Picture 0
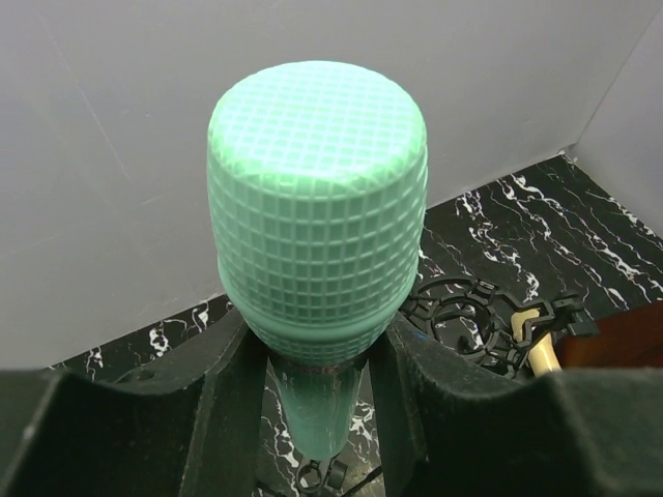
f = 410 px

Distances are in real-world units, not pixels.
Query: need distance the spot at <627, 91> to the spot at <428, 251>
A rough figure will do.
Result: 17 in
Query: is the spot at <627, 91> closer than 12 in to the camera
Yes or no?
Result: no
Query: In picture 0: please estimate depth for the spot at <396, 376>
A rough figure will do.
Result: 3 in
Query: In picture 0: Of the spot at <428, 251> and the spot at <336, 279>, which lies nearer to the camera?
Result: the spot at <336, 279>
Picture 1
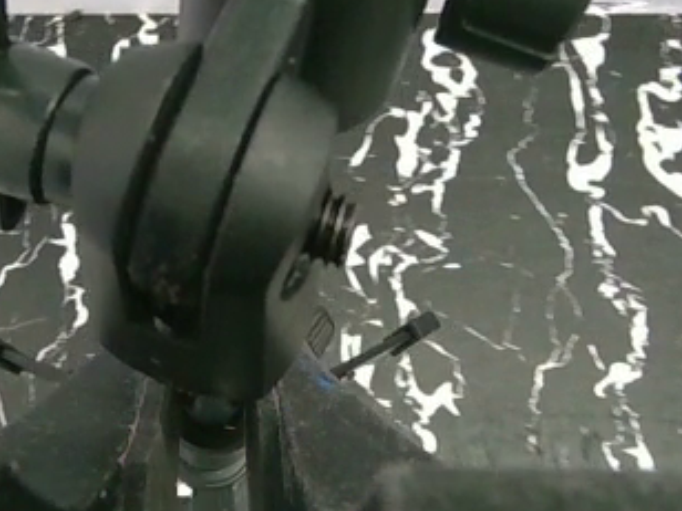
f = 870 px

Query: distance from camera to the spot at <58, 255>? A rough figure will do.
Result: 16 in
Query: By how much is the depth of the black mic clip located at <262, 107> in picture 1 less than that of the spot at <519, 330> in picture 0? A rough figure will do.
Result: 10 in
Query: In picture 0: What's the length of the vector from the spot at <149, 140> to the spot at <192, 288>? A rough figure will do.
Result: 11 in
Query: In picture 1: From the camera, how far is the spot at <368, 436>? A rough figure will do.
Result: 3 in
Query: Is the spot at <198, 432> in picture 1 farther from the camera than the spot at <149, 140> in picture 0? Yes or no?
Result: no
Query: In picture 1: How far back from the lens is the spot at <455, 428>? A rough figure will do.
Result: 15 in
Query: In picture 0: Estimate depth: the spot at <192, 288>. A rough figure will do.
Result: 25 in
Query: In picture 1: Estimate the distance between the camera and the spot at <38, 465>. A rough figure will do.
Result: 3 in
